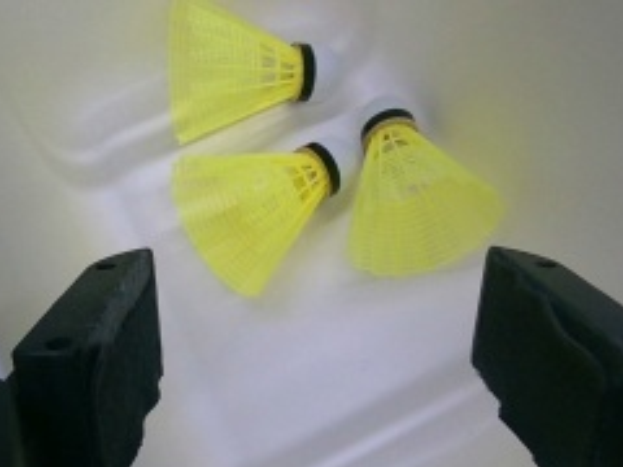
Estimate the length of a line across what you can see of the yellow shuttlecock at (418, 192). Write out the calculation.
True size ≈ 5.9 cm
Opposite edges: (358, 185), (500, 203)
Apparent size = √((500 - 358)² + (203 - 185)²) = 143 px
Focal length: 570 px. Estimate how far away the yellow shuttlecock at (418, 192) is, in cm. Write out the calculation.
Distance = focal length · true size / apparent size = 570 · 5.9 / 143 = 23.5 cm
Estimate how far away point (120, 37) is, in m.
0.257
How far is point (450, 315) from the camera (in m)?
0.267
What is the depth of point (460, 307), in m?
0.268
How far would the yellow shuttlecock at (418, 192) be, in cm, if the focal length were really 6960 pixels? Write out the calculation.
Distance = focal length · true size / apparent size = 6960 · 5.9 / 143 = 287.2 cm
